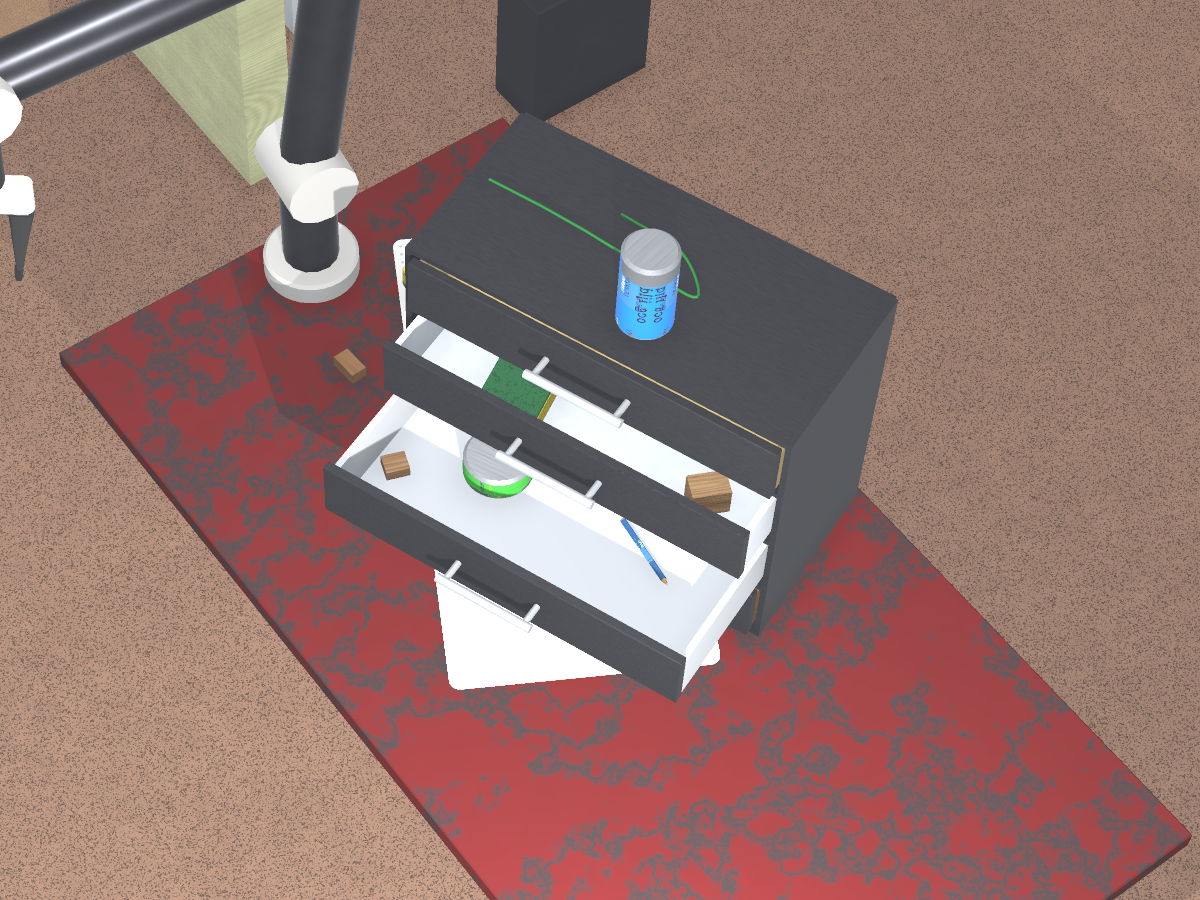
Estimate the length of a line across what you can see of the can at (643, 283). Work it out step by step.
Real size ~ 6.4 cm
Edges: (618, 281), (677, 287)
Size in pixels = sqrt((677 - 618)**2 + (287 - 281)**2) = 59 px
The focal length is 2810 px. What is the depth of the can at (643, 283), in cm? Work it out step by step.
Distance = focal length * real size / size in pixels = 2810 * 6.4 / 59 = 304.8 cm
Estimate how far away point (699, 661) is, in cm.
319.8
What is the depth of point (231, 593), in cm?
446.2
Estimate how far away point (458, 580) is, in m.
3.255
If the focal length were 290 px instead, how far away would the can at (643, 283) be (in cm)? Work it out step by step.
Distance = focal length * real size / size in pixels = 290 * 6.4 / 59 = 31.5 cm
